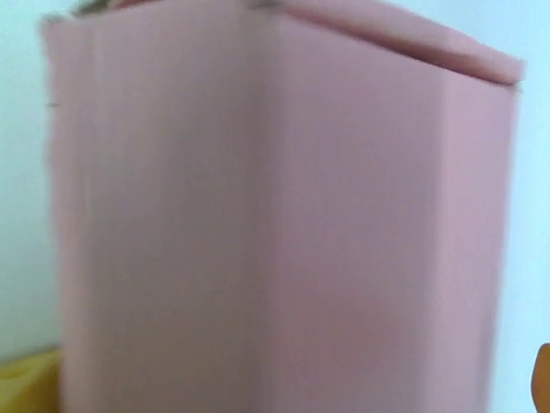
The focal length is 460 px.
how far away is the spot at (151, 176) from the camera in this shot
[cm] Maybe 6.7 centimetres.
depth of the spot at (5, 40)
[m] Its depth is about 0.079 metres.
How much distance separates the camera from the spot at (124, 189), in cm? 6.9 centimetres, roughly.
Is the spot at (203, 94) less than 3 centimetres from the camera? no
